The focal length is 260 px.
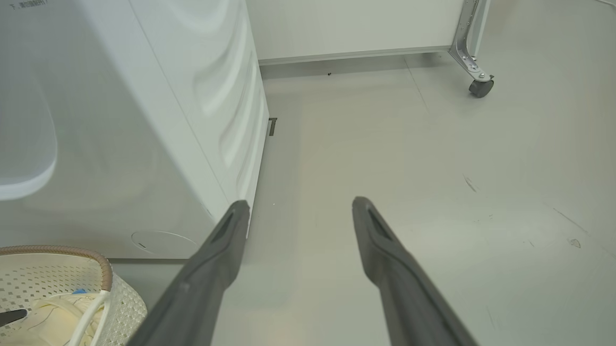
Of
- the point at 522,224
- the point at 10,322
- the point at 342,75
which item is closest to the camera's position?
the point at 10,322

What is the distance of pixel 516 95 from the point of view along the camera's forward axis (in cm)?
71.7

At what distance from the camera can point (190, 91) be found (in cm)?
28.7

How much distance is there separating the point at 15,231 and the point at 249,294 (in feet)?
1.270

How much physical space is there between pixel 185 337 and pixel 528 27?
1395 millimetres

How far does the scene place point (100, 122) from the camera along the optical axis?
0.720ft

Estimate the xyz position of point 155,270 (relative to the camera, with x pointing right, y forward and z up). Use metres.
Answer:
(-0.275, 0.467, -0.177)

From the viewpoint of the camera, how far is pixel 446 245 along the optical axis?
46.0 cm

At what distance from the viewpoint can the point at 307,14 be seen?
722mm

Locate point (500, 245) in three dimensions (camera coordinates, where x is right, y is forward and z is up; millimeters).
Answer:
(327, 452, -124)

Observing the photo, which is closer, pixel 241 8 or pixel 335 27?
pixel 241 8

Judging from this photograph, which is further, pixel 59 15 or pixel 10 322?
pixel 10 322

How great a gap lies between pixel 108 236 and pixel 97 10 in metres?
0.344

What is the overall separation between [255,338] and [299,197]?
262 mm

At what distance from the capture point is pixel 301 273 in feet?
1.470

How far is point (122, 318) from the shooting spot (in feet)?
1.113

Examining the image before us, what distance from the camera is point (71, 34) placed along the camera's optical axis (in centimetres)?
16.3

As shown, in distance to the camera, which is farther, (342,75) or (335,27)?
(342,75)

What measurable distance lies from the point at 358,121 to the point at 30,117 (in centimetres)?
62.1

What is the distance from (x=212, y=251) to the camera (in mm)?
82

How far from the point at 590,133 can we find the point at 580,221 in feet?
0.922

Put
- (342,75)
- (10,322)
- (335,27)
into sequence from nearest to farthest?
(10,322) → (335,27) → (342,75)

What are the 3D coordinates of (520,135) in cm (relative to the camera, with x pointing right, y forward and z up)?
(49.6, 62.0, 8.9)
